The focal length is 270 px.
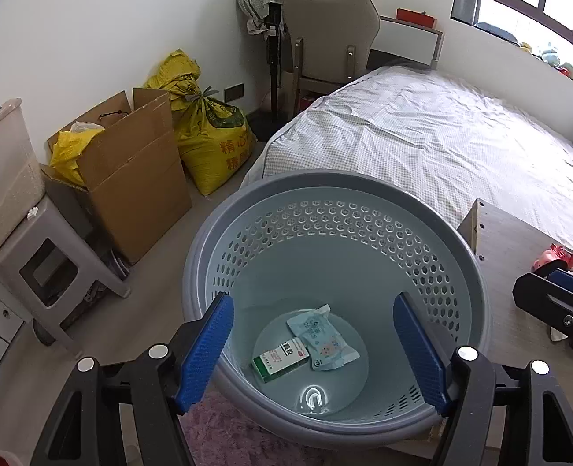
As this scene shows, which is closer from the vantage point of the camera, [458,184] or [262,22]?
[458,184]

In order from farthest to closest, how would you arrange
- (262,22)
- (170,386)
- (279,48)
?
(279,48)
(262,22)
(170,386)

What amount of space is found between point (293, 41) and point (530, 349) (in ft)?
4.62

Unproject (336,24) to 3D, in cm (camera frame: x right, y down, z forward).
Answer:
(18.9, -90.1, 90.1)

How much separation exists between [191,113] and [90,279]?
2.657 ft

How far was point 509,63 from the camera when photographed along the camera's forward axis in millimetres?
960

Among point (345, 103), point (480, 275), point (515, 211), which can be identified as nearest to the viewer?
point (480, 275)

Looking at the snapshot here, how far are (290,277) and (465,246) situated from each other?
0.757 ft

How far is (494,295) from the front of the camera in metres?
0.21

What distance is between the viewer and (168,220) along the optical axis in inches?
41.62

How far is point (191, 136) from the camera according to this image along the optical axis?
113.2 cm

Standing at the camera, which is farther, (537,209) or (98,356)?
(98,356)

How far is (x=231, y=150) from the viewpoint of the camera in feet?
3.89

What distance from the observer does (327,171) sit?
0.29 metres

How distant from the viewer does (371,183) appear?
28.4 centimetres

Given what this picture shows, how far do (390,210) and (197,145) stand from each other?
3.476ft

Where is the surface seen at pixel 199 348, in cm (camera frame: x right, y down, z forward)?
(-3.0, 3.8, 8.1)

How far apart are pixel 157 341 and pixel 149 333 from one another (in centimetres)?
4.2

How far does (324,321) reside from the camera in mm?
401

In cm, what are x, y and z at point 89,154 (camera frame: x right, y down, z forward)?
(-55.3, -21.5, 58.3)

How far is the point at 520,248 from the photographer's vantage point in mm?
248

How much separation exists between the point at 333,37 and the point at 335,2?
0.19 meters

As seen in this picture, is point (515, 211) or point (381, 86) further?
point (381, 86)
